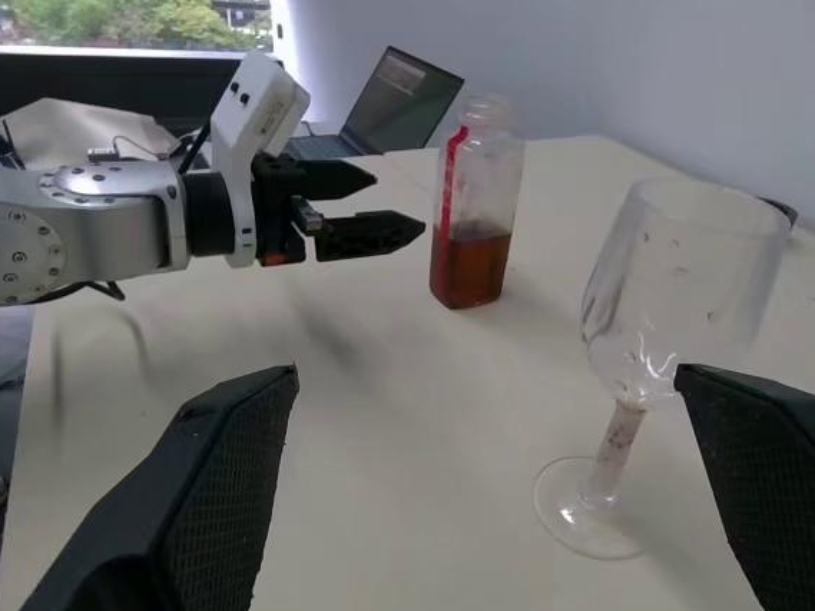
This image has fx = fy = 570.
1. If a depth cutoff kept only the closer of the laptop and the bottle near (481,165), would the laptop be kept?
No.
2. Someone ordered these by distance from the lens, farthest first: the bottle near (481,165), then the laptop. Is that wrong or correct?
Wrong.
